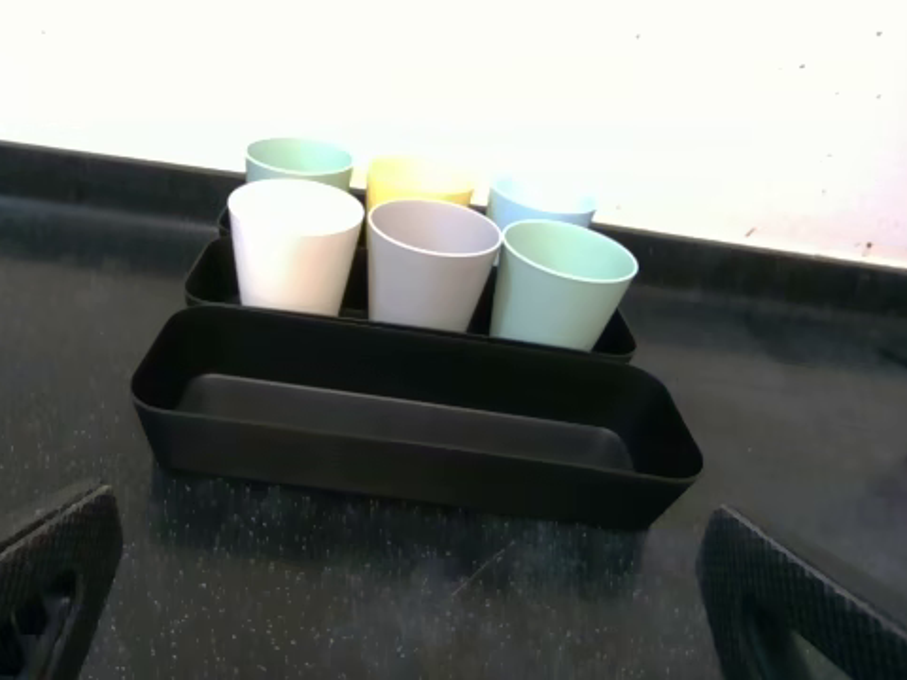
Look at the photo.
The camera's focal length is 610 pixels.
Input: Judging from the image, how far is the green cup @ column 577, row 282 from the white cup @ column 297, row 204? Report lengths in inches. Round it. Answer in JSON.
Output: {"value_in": 6}
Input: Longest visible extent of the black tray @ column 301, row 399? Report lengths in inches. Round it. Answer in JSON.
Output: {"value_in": 10}
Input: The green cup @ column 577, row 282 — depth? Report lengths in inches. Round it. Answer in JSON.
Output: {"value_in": 12}
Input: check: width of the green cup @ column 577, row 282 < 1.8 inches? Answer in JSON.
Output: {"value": false}
